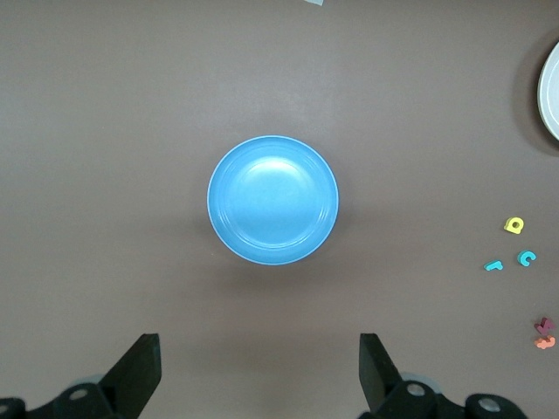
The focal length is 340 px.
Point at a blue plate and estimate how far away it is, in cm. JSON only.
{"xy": [272, 191], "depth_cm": 52.5}
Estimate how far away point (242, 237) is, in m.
0.53
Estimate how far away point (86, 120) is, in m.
0.51
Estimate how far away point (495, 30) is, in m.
0.49
